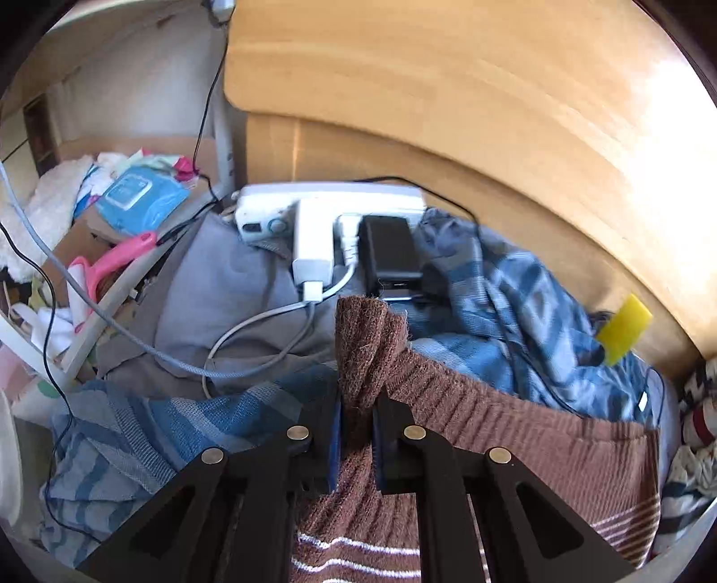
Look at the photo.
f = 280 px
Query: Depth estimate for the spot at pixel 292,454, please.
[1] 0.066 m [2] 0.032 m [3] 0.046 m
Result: [1] 0.066 m
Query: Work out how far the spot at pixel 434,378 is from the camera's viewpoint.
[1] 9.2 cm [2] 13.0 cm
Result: [2] 13.0 cm
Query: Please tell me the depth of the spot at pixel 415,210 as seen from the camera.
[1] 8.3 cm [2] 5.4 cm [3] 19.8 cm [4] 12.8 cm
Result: [3] 19.8 cm
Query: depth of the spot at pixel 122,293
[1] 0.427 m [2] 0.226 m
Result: [2] 0.226 m
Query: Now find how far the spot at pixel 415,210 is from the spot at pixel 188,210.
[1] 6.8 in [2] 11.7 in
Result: [2] 11.7 in
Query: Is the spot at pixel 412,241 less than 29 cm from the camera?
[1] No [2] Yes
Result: [2] Yes
